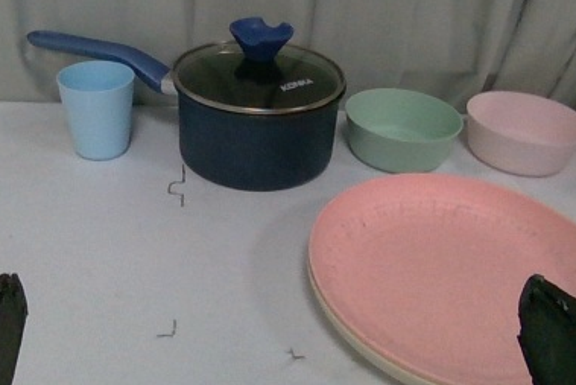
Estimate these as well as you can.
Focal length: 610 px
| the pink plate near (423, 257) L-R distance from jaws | 16.8 cm to the right |
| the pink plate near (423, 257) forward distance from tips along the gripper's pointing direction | 30.3 cm |
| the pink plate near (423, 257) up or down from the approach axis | down |
